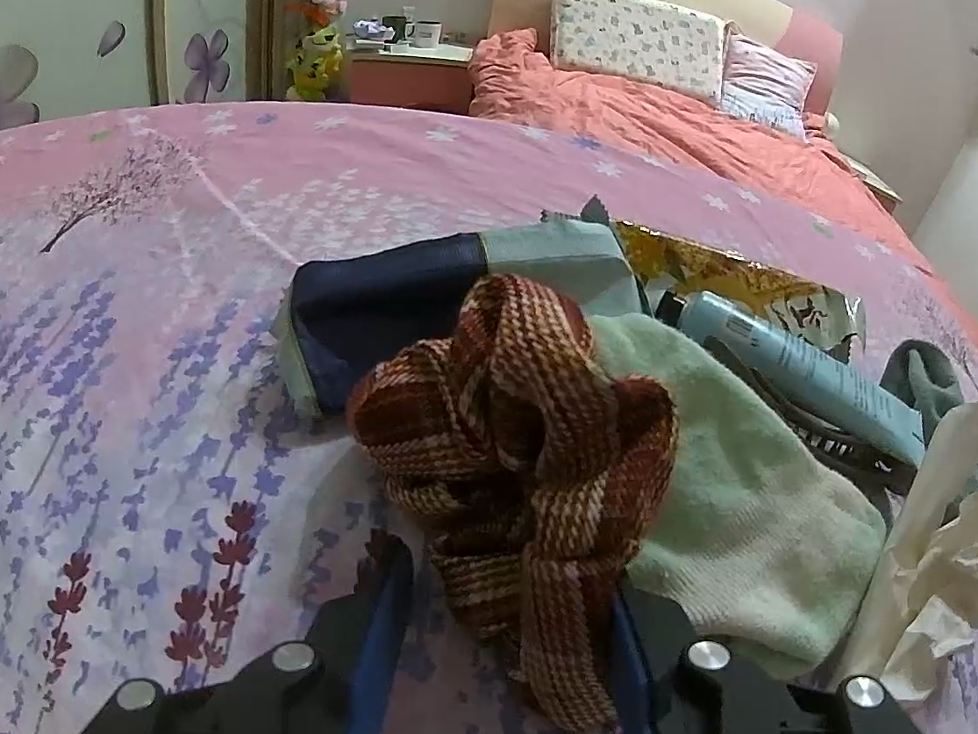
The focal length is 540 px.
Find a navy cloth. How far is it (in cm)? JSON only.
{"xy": [379, 311], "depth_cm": 15.0}
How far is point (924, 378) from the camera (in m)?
0.191
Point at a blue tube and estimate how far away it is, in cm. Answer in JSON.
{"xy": [791, 365], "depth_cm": 16.6}
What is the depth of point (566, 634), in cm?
9.8
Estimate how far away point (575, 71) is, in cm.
155.9
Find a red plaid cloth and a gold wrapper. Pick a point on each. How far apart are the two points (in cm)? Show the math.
Red plaid cloth: pixel (520, 452), depth ≈ 10.4 cm
Gold wrapper: pixel (722, 276), depth ≈ 20.0 cm
Offset across the image ≈ 10.9 cm
Depth offset = 20.0 - 10.4 = 9.6 cm
Straight-line distance = sqrt(offset across the image^2 + depth offset^2) = sqrt(10.9^2 + 9.6^2) = 14.5 cm
